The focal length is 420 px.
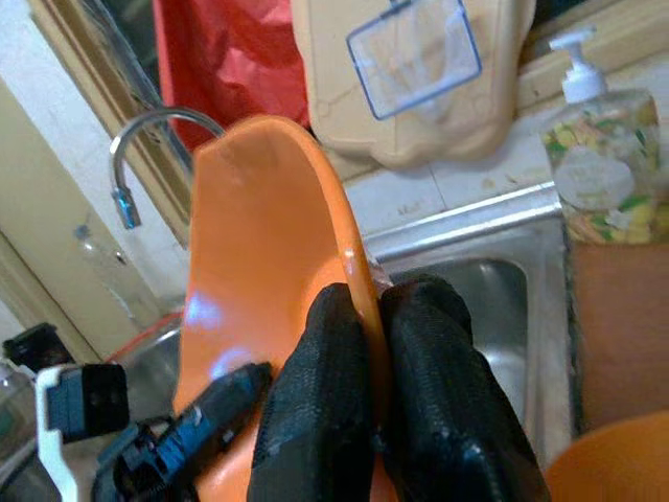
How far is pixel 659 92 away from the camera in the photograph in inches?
15.95

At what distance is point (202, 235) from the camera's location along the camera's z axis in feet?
0.696

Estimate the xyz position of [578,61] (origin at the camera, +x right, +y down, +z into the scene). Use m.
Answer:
(0.197, -0.150, 0.337)

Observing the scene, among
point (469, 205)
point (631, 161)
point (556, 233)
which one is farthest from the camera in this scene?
point (469, 205)

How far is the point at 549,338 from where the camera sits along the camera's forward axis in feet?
1.008

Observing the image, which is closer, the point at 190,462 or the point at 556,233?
the point at 190,462

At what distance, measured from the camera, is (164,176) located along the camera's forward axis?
2.620 ft

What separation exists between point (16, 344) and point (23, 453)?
17.3cm

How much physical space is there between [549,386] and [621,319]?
0.265 feet

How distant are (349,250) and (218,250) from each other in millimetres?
144

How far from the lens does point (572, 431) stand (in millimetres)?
235

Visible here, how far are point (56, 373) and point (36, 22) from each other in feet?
2.473

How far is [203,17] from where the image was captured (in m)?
0.617

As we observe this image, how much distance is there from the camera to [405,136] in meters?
0.524

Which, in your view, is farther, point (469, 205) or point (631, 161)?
point (469, 205)

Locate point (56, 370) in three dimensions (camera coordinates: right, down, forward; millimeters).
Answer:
(-160, 71, 242)

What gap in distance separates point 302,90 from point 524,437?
60.2 cm

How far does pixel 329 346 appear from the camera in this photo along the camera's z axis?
0.069 m

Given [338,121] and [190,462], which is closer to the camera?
[190,462]

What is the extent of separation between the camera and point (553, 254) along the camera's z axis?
39.5cm

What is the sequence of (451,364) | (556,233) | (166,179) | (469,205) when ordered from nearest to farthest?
(451,364) < (556,233) < (469,205) < (166,179)

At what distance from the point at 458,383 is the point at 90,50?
0.882 m

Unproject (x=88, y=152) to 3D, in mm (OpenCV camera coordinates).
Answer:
(-489, -189, 833)
